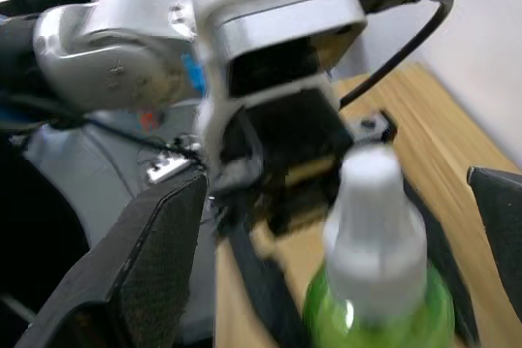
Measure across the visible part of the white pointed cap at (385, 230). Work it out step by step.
True size ≈ 2.6 cm
Endpoints: (323, 237), (424, 227)
Size in the image = √((424 - 323)² + (237 - 227)²) = 101 px
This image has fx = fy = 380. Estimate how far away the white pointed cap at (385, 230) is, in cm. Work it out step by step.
Depth = focal length × true size / size in the image = 380 × 2.6 / 101 = 9.8 cm
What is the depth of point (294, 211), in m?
0.145
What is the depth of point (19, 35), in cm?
19.6
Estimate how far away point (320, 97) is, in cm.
14.1
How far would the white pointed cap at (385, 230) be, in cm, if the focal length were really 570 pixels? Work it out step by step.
Depth = focal length × true size / size in the image = 570 × 2.6 / 101 = 14.7 cm
